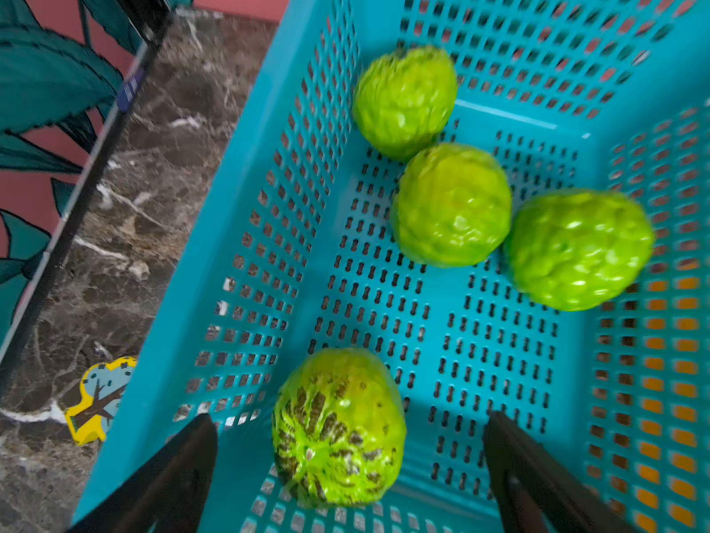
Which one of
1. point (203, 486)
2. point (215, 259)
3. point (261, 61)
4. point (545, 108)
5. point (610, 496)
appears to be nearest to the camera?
point (203, 486)

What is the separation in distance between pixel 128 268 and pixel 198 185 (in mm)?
79

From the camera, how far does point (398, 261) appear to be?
0.23m

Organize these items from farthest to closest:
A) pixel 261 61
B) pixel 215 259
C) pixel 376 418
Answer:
pixel 261 61 → pixel 376 418 → pixel 215 259

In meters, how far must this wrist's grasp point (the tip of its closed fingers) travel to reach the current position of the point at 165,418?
0.07

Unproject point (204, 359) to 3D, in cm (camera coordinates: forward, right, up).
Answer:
(13.2, -6.7, -3.9)

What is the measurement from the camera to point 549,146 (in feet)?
0.80

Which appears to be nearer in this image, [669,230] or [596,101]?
[669,230]

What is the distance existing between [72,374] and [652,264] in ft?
1.25

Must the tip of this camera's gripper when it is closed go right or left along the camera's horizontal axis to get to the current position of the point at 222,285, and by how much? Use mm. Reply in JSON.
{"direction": "left", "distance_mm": 55}

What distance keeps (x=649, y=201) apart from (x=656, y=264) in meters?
0.04

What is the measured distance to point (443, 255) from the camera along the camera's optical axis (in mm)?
167

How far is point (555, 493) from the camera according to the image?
66 mm

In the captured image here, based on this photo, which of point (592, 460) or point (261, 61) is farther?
point (261, 61)

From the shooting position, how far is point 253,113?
0.429ft

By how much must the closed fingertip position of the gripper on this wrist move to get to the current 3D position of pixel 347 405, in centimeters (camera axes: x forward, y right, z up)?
(4.7, -0.1, -1.3)

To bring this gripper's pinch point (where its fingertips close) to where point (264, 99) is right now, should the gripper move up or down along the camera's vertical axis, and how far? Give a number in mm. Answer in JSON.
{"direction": "up", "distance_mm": 119}

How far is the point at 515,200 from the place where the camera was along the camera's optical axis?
23.3cm

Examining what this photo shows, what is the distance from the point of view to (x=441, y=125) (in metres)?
0.20

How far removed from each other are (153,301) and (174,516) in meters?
0.17

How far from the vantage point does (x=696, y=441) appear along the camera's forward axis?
0.461 feet

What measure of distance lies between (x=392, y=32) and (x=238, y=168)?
0.523 ft

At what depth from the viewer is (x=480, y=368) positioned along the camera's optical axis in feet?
0.68

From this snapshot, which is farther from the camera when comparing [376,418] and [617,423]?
[617,423]

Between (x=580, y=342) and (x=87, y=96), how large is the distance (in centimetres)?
46.5

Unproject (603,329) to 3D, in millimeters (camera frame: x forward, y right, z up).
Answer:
(198, 160, -38)

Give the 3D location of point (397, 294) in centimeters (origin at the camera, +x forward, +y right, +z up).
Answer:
(21.8, 3.0, -1.8)
